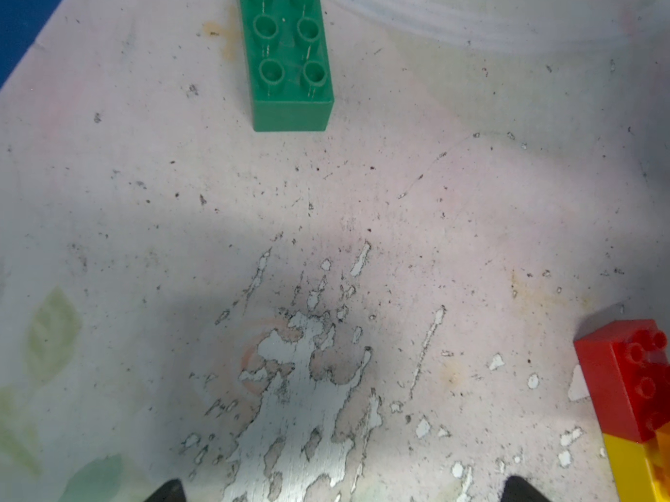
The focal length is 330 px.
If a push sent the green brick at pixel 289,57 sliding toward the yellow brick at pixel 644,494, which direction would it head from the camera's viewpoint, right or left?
right
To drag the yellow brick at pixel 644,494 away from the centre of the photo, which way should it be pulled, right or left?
right
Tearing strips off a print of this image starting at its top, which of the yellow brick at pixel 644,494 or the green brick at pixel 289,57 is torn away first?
the green brick
